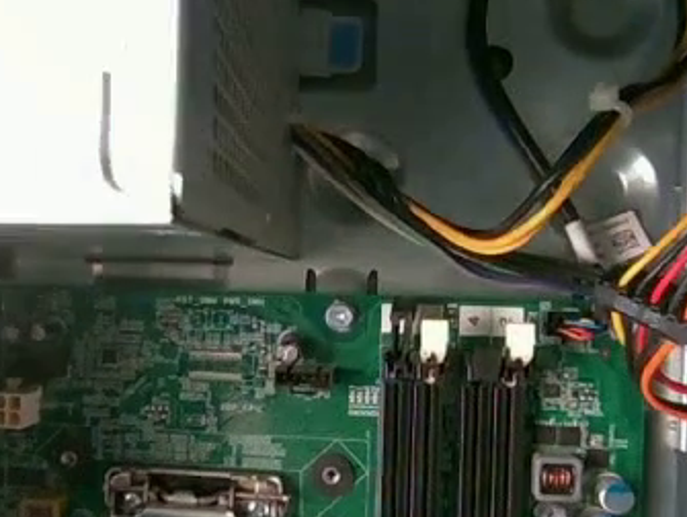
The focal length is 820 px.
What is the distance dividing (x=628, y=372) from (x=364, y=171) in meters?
0.082

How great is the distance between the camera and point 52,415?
0.750 ft

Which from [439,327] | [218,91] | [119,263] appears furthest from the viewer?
[119,263]

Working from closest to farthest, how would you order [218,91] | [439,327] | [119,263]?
1. [218,91]
2. [439,327]
3. [119,263]

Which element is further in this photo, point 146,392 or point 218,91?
point 146,392

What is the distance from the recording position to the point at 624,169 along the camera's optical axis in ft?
0.786

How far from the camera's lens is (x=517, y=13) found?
0.786 feet

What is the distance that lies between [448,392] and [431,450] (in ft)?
0.053

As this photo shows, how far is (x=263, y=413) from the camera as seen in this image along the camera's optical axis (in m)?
0.228

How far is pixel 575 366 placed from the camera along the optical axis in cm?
22.7

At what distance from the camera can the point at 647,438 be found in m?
0.233

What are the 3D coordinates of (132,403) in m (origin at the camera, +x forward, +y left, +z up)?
(0.228, 0.061, -0.042)

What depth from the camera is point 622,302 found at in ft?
0.630

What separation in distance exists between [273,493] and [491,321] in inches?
2.99

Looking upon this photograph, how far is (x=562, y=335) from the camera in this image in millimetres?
223

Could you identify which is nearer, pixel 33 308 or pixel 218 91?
pixel 218 91

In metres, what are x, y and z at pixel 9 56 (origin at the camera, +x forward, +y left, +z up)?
(0.085, 0.036, 0.022)

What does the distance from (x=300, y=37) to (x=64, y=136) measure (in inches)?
6.39

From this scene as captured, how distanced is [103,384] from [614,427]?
14.1cm

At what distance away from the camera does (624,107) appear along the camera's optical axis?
180 millimetres

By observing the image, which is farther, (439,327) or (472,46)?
(472,46)

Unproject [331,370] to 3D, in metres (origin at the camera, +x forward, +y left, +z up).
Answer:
(0.225, 0.004, -0.031)

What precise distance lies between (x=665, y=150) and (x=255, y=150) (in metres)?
0.142
